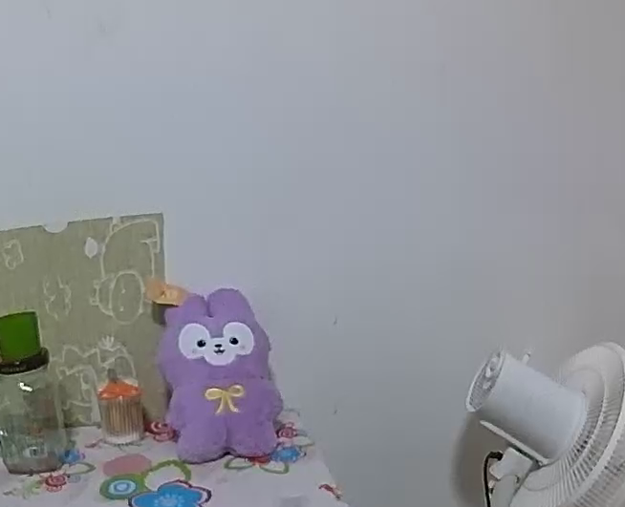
Operator: How far is the spot at (61, 351) from where the picture was taken?
Robot: Roughly 0.731 m
Operator: From the camera, how far is the spot at (32, 194)?
Robot: Roughly 0.704 m
Operator: Estimate the distance that separates the spot at (269, 475) and the spot at (320, 435).
Robot: Roughly 0.238 m
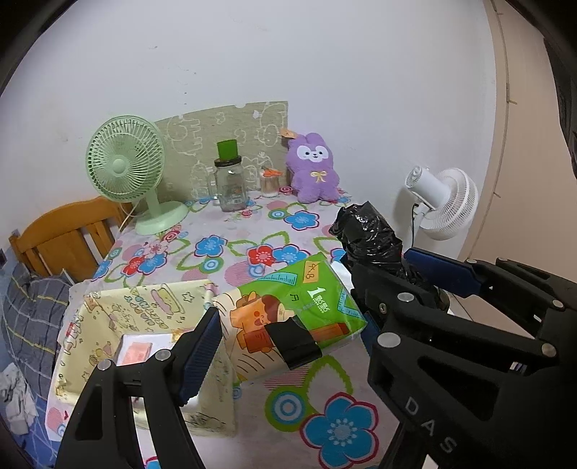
Operator: How far is the spot at (479, 214) from where the picture was taken?
Robot: Roughly 0.887 m
Operator: From the camera, how far is the spot at (313, 150)?
Robot: Roughly 0.581 m
Operator: Estimate the distance that separates the spot at (362, 396) and the spot at (438, 151).
Robot: Roughly 0.964 m
